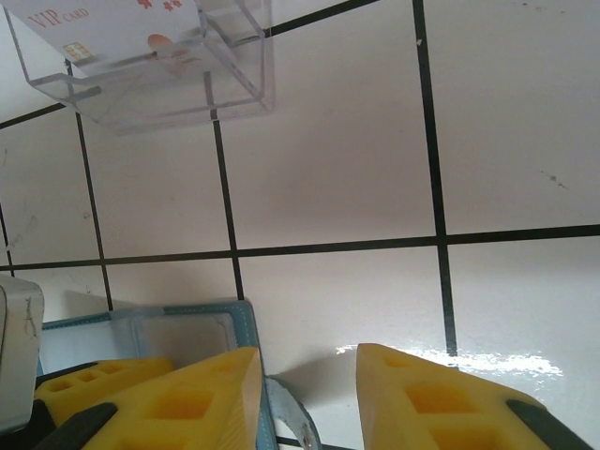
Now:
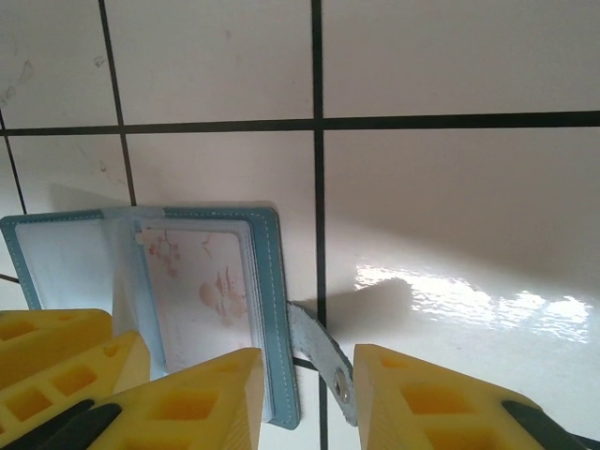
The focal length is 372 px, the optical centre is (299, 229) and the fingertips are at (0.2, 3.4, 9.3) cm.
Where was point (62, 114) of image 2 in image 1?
[58, 252]
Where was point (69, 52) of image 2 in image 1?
[65, 210]
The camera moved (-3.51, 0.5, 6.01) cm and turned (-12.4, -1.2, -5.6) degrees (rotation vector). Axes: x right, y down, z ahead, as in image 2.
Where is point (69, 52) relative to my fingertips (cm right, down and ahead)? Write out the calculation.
In image 1: (65, 210)
Lens distortion: small
With the camera's turn undone = (65, 210) rotated by (12.4, 1.2, 5.6) degrees = (73, 104)
Shift in y = 104 - 52 = 52 px
Pixels from centre = 104 - 229 = -125 px
Depth = (focal length · move down - pixels from centre · move ahead) / shift = (372 · 0.5 - (-125) · 6.01) / 52 = (186 - (-751.25)) / 52 = 937.25 / 52 = 18.0 cm
Right of the camera ≈ -11.3 cm
Down from the camera ≈ -8.6 cm
Offset = (right, down, depth) - fingertips = (-11.3, -8.6, 18.0) - (0.2, 3.4, 9.3) = (-11.5, -12.0, 8.7) cm
Between the fingers? no
